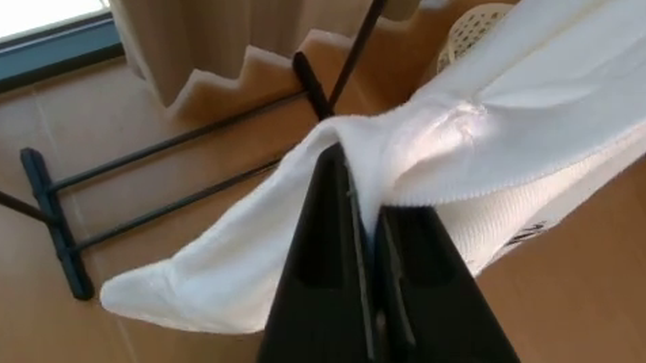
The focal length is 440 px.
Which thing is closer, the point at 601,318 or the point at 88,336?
the point at 88,336

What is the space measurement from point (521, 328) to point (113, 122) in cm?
126.0

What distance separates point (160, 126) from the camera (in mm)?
1208

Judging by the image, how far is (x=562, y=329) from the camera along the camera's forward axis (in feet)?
4.15

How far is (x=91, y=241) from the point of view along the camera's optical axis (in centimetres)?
109.7

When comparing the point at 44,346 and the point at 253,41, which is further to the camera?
the point at 253,41

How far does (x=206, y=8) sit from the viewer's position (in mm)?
950

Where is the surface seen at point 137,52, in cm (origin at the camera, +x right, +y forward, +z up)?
(-40.0, 94.9, 28.0)

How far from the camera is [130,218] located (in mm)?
1141

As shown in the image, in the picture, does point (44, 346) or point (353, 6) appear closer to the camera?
point (44, 346)

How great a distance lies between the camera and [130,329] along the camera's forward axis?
106.8 cm

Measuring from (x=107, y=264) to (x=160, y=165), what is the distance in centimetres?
28.2

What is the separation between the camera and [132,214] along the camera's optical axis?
1.15m

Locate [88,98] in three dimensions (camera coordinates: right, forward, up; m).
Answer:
(-0.628, 1.180, 0.224)

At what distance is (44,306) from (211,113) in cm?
63.3

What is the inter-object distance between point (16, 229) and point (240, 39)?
0.73 meters

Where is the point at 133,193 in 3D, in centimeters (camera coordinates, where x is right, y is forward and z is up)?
(-49.6, 115.7, -3.0)

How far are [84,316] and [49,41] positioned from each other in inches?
27.61

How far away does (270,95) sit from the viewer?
130.2cm

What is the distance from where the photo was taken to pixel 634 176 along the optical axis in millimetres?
1453

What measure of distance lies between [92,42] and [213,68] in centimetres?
31.4
